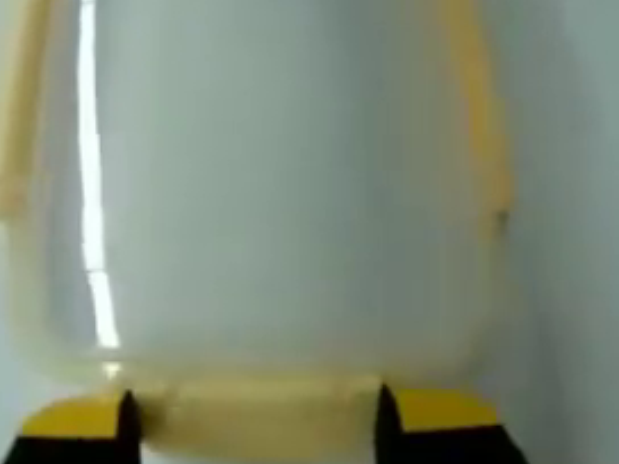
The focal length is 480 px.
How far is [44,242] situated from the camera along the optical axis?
0.398ft

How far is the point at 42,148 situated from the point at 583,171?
0.580ft

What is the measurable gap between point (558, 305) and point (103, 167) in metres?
0.15

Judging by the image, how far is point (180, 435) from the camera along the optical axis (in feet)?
0.35

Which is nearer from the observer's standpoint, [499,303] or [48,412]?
[48,412]

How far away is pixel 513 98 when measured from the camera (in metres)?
0.15

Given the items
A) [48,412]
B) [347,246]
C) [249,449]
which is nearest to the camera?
[48,412]

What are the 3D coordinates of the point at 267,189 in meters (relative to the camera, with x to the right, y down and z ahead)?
(-0.011, -0.011, 0.129)

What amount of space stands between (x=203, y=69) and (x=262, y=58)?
0.02 meters

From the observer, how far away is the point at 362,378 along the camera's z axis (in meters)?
0.11

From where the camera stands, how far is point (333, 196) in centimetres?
13.1

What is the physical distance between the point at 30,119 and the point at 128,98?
0.104 feet

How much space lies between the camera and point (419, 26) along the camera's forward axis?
140 millimetres

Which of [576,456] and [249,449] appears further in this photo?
[576,456]

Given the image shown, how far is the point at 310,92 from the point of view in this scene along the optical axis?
0.13 metres

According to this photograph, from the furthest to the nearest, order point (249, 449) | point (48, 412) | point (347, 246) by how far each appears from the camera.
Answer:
point (347, 246) → point (249, 449) → point (48, 412)

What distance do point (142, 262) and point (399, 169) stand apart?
0.248 ft

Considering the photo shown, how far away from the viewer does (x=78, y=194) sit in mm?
124

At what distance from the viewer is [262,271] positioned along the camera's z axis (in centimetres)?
12.7

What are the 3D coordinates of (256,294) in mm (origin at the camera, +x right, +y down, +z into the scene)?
(-14, 17, 126)

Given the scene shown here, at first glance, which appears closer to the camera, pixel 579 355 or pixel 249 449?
pixel 249 449

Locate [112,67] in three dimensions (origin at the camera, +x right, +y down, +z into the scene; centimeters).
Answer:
(-5.9, -4.9, 13.0)

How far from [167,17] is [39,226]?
75 millimetres
